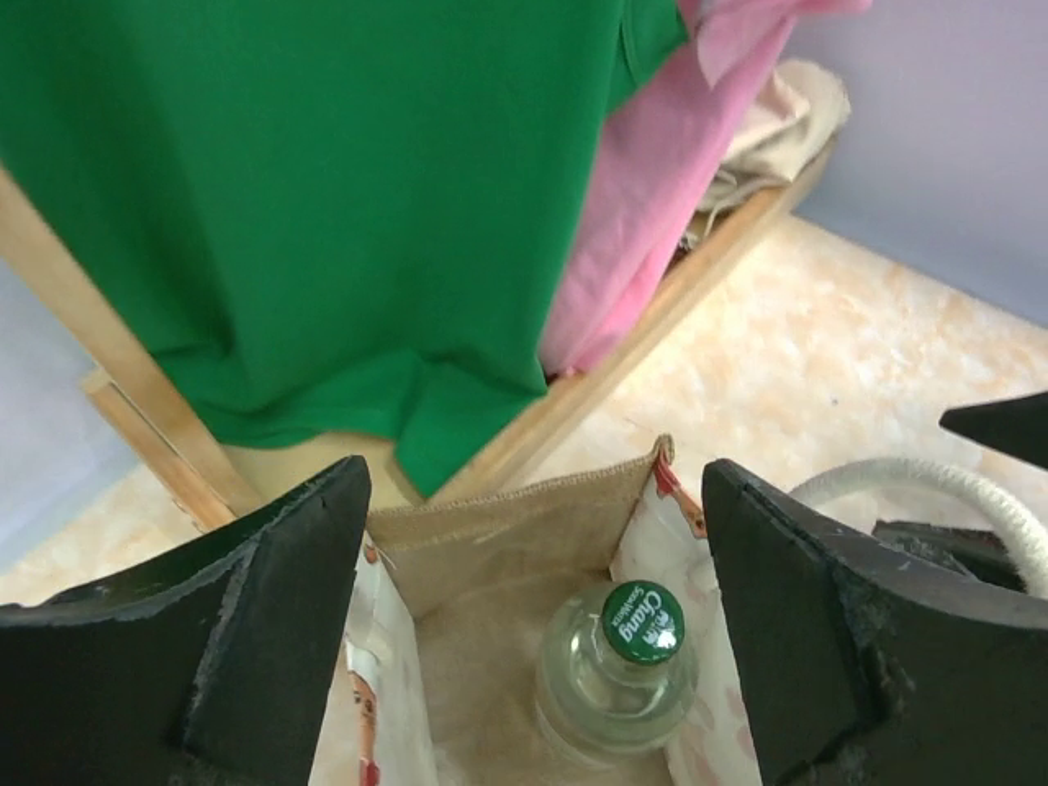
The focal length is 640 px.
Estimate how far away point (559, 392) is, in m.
0.39
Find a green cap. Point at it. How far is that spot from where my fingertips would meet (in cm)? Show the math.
Where the fingertips would meet: pixel (536, 476), depth ≈ 14.9 cm
Green cap: pixel (642, 618), depth ≈ 20.2 cm
Forward = object depth - fingertip depth = 20.2 - 14.9 = 5.3 cm
Right of the fingertips ≈ 3.4 cm
Down from the fingertips ≈ 5.2 cm
Straight-line distance = √(forward² + right² + down²) = √(5.3² + 3.4² + 5.2²) = 8.2 cm
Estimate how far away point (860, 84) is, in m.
0.52
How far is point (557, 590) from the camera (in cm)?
36.8
